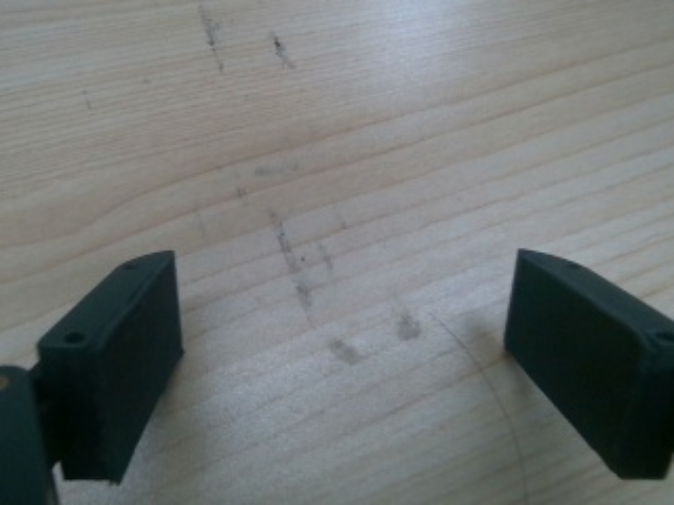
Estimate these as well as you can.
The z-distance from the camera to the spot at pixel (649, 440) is 7 cm.
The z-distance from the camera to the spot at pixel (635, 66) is 18 cm.
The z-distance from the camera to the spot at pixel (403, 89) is 16 cm.
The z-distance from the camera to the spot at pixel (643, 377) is 7 cm.
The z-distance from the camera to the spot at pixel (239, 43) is 17 cm.
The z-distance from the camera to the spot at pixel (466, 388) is 12 cm.
